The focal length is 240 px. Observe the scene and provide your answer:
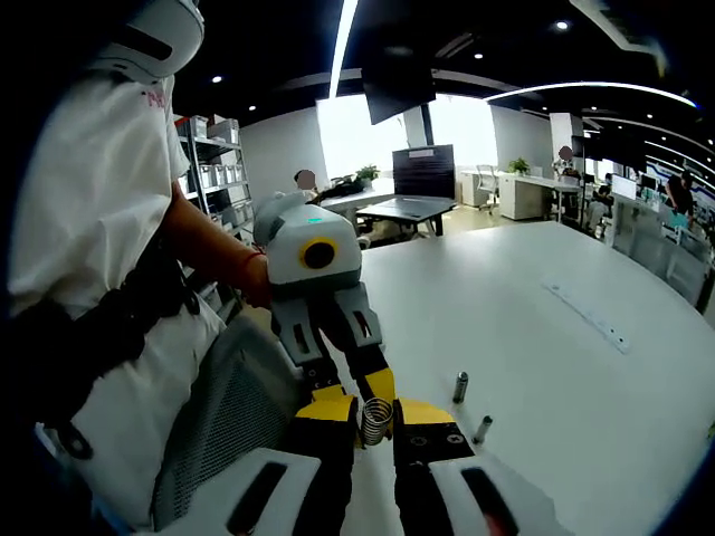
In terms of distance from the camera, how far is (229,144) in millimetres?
2162

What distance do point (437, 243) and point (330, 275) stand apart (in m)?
0.684

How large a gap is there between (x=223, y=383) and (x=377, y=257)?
0.611 m

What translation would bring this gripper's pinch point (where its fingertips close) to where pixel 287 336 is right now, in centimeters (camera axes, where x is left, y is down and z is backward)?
(6.5, -2.3, -4.4)

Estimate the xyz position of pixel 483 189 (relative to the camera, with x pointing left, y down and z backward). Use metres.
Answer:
(-2.104, -1.764, -3.720)

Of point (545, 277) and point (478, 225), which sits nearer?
point (545, 277)

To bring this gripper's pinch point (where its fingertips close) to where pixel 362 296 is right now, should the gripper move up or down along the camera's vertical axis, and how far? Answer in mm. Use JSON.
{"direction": "up", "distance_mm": 52}

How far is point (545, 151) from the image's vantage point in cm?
382.3

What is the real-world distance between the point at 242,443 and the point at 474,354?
37.2 cm

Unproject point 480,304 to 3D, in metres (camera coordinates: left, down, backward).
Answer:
(-0.245, 0.041, -0.474)

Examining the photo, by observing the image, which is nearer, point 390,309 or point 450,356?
point 450,356

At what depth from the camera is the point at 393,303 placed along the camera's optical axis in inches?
20.94

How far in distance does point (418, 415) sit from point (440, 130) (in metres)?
4.943

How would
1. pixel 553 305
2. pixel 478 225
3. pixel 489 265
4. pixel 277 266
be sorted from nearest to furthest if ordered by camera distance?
pixel 277 266, pixel 553 305, pixel 489 265, pixel 478 225

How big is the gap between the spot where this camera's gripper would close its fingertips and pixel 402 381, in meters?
0.239

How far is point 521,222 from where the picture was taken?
3192 millimetres

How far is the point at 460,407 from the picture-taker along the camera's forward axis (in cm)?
28.2

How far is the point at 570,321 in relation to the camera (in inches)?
14.29

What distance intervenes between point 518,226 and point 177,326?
1.159 m

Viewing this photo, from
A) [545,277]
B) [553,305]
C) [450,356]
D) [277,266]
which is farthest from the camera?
[545,277]

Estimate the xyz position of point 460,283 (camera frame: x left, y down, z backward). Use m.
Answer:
(-0.231, -0.006, -0.561)

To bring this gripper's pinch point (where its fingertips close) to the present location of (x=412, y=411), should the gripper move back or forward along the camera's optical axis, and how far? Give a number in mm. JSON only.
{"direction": "back", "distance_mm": 30}

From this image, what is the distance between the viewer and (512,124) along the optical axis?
3.583 meters

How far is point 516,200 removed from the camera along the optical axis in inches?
120.14

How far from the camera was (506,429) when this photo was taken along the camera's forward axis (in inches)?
9.12

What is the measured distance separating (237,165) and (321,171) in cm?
167.8
